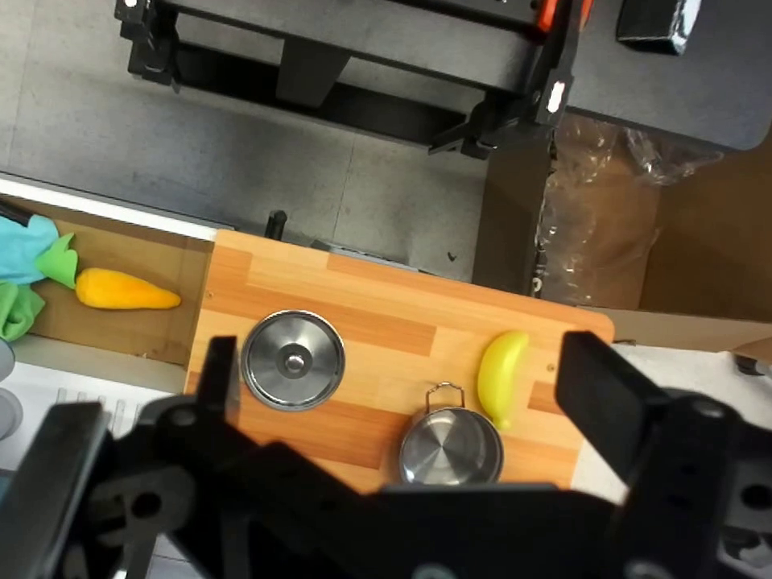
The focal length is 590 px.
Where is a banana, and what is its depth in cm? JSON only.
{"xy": [501, 377], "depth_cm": 57.9}
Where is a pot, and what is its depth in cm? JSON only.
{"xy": [452, 445], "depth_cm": 60.6}
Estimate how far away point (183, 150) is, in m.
1.118
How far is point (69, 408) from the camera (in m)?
0.113
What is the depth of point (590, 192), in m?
1.152
